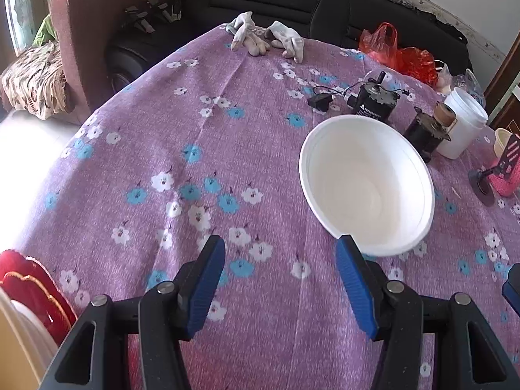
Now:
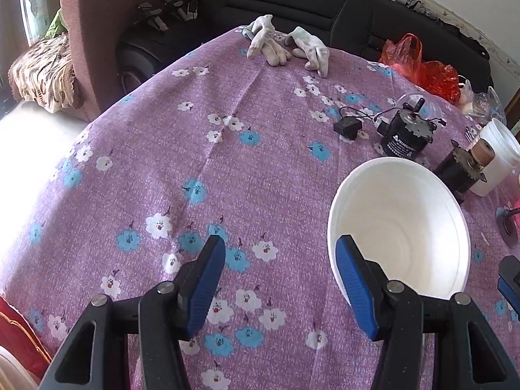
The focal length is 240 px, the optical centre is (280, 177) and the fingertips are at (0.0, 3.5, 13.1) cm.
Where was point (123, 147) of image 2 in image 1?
[129, 124]
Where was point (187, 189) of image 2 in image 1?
[185, 152]
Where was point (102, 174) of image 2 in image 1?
[111, 147]
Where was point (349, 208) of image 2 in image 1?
[318, 153]
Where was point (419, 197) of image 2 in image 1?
[382, 149]
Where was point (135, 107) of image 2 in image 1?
[137, 94]
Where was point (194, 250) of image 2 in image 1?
[193, 198]
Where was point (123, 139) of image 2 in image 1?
[129, 118]
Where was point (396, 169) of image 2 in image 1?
[358, 124]
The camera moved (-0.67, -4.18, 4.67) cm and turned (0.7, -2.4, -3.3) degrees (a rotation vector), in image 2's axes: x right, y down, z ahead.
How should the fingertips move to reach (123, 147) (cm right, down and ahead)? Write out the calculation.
In image 1: (129, 124)
Lens distortion: too large to triangulate
Estimated depth ≈ 21.9 cm
Right of the camera ≈ -17.1 cm
Down from the camera ≈ -3.2 cm
From the fingertips = (right, down, depth) - fingertips = (-17.1, -3.2, 21.9) - (0.0, 3.5, 13.1) = (-17.1, -6.7, 8.8) cm
If I closed now, would that point be between the fingertips? no
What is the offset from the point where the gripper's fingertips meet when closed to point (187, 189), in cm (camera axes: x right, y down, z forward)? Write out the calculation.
In image 1: (185, 152)
Lens distortion: small
Without the rotation = (185, 152) rotated by (-0.7, 2.4, 3.3) degrees = (198, 150)
Disparity in y = 150 - 189 = -39 px
Pixels from centre = 150 - 177 = -27 px
Depth = (focal length * move down - pixels from centre * move ahead) / disparity = (240 * (-4.18) - (-27) * 4.67) / (-39) = (-1003.2 - (-126.09)) / (-39) = -877.11 / (-39) = 22.5 cm
Right of the camera ≈ -9.2 cm
Down from the camera ≈ 1.2 cm
From the fingertips = (right, down, depth) - fingertips = (-9.2, 1.2, 22.5) - (0.0, 3.5, 13.1) = (-9.2, -2.3, 9.4) cm
If I closed now, would that point be between the fingertips? no
